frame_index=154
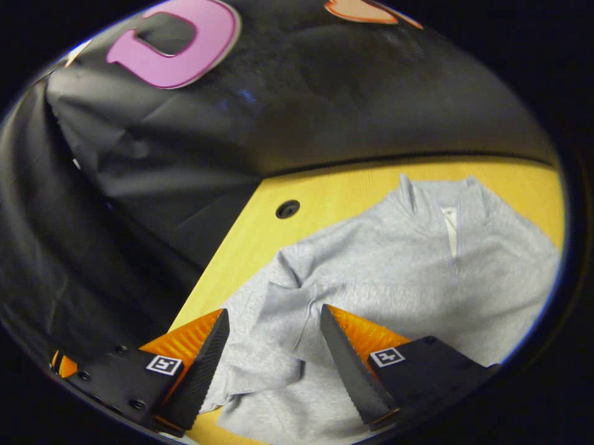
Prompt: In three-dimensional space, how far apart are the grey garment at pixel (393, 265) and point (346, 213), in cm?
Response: 14.4 cm

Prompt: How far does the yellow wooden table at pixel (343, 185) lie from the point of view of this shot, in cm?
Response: 39.9 cm

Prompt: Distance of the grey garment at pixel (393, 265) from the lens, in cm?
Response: 22.2 cm

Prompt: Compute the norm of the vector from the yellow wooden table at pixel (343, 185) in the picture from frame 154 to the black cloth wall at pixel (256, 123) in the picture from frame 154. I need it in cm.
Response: 22.4 cm

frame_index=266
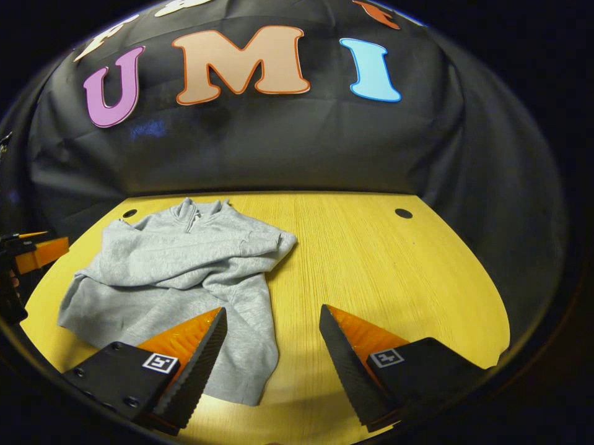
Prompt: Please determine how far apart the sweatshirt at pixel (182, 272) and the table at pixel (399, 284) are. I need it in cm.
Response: 36.8 cm

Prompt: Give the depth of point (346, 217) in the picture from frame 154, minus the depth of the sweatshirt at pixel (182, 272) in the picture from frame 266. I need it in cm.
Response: 6.9 cm

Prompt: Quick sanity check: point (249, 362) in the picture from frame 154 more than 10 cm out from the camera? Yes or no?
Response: yes

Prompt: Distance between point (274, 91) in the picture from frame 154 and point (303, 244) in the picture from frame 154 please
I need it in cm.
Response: 29.3 cm

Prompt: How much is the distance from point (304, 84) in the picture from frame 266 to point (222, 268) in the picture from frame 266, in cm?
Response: 55.2 cm

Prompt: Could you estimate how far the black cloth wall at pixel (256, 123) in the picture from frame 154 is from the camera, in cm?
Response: 33.7 cm

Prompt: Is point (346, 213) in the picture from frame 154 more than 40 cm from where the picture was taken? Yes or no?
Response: no

